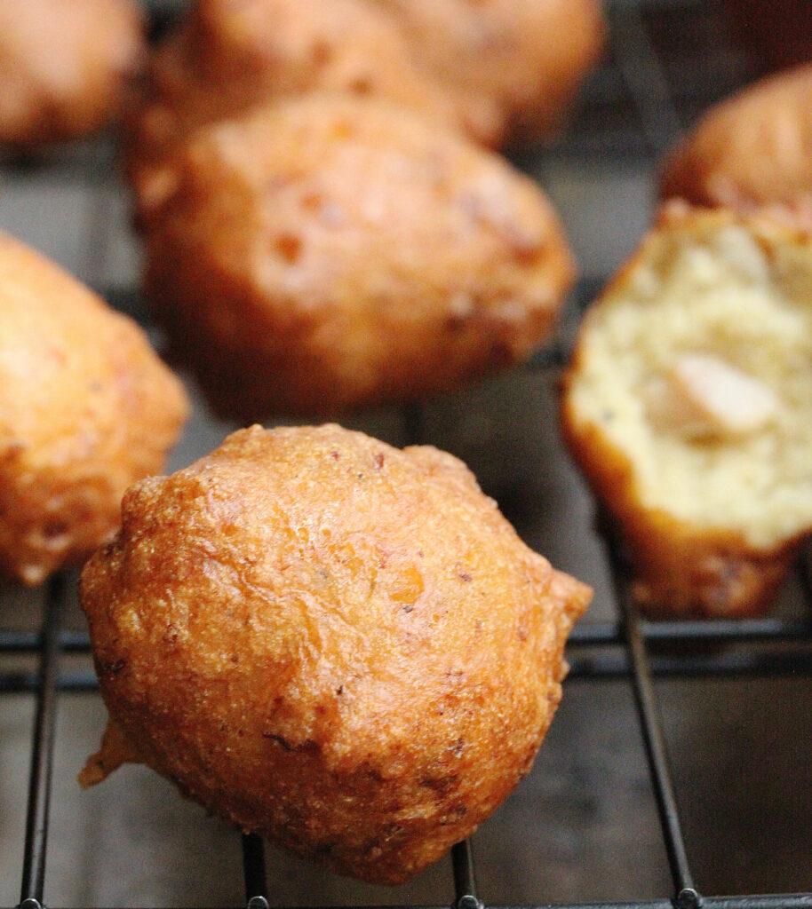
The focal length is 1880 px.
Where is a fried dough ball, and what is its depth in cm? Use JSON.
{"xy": [329, 643], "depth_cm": 17.2}
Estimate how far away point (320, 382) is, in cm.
23.0
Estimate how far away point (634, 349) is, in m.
0.228
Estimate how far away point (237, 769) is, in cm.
17.4
